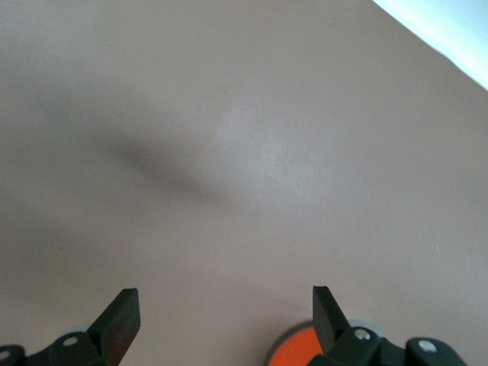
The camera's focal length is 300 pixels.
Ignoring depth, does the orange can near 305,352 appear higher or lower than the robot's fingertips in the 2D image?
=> lower
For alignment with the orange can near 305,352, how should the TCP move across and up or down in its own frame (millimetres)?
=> right by 95 mm and down by 199 mm
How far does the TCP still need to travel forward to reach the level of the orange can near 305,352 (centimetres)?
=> 21.7 cm
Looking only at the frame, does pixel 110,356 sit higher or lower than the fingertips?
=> lower
